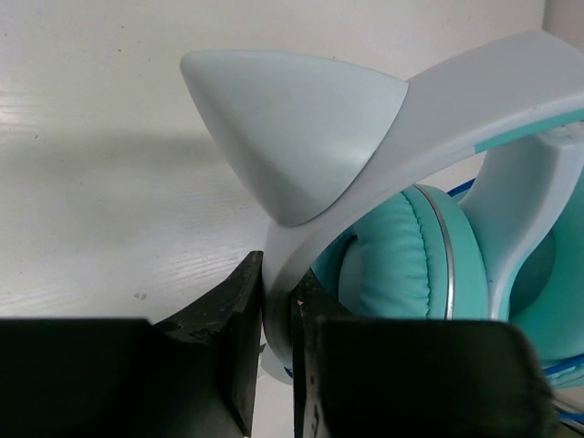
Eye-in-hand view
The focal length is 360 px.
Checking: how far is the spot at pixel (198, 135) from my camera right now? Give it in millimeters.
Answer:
273 millimeters
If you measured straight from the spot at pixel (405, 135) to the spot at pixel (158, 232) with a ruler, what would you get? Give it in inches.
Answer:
9.0 inches
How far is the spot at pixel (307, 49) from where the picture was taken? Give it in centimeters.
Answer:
32.2 centimeters
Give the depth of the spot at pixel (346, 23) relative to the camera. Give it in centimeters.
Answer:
34.4 centimeters
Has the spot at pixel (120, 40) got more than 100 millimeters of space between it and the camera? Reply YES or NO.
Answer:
YES
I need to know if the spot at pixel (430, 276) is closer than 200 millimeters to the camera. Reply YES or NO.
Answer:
YES
